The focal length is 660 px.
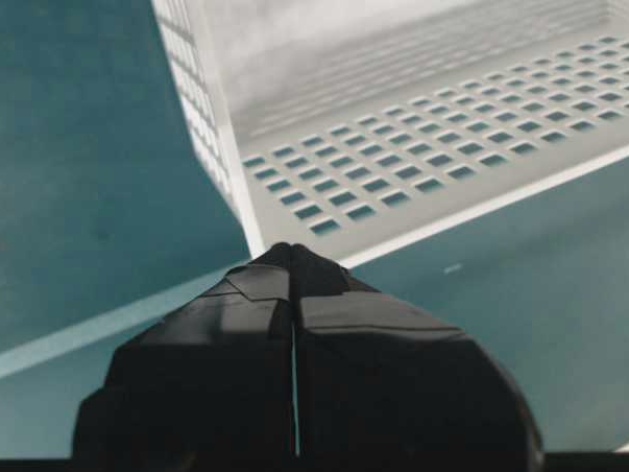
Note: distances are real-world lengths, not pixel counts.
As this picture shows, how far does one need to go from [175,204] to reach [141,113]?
0.047m

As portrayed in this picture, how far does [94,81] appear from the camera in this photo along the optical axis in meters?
0.286

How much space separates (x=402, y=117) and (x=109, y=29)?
13.9 cm

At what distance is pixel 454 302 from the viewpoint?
1.347ft

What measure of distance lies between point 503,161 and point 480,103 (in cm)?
6.2

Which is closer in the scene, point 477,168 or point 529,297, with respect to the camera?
point 477,168

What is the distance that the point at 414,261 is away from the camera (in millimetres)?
387

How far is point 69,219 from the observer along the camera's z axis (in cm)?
30.2

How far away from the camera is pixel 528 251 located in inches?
16.62

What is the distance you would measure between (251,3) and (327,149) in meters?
0.074

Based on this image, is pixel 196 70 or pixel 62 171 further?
pixel 62 171

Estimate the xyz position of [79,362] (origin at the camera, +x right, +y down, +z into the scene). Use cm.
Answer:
(-11.7, 6.3, 32.8)

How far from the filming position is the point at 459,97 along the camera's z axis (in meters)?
0.330

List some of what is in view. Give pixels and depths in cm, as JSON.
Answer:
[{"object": "basket", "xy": [440, 203], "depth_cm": 24.7}]

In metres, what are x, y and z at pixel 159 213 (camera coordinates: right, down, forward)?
(-0.075, -0.011, 0.319)

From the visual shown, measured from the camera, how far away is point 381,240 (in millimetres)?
233

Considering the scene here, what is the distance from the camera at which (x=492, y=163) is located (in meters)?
0.266

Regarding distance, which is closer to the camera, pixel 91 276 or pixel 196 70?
pixel 196 70
